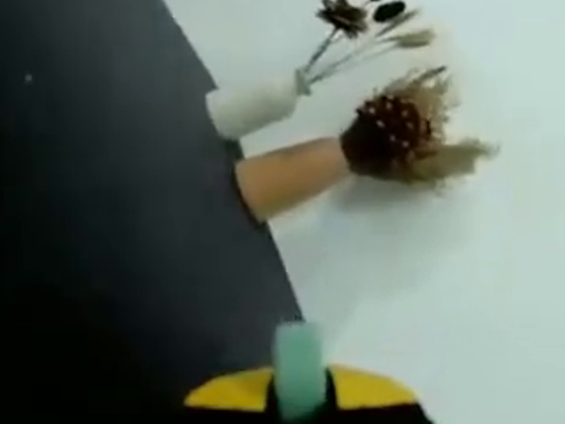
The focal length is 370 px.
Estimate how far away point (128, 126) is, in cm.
20.1
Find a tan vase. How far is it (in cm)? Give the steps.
Pixel: (276, 179)
Edges: (283, 149), (302, 202)
Span in the image = sqrt((302 - 283)**2 + (202 - 149)**2) = 56 px
Actual span ~ 7.2 cm
Distance from the camera = focal length * actual span / span in the image = 370 * 7.2 / 56 = 47.6 cm
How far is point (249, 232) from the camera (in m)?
0.432
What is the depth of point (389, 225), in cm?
57.8
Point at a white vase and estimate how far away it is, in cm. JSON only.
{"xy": [244, 108], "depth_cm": 47.7}
